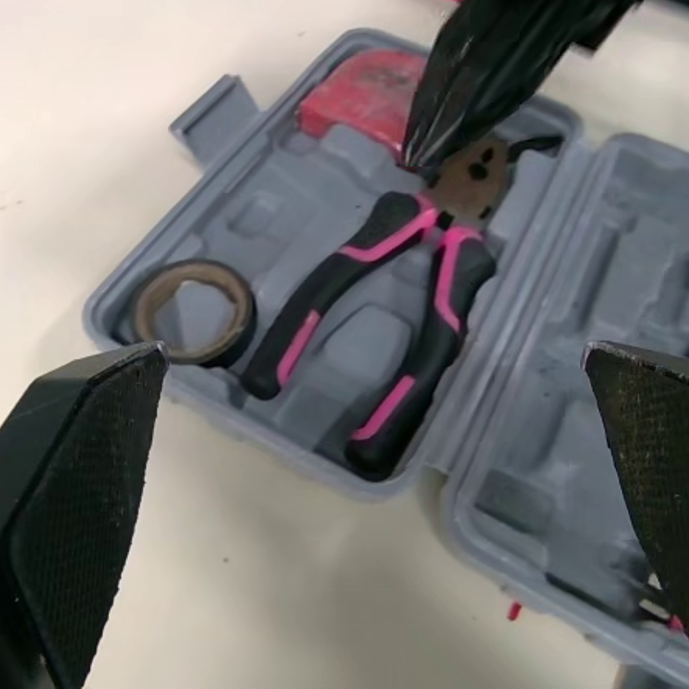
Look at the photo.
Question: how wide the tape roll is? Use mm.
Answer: 42 mm.

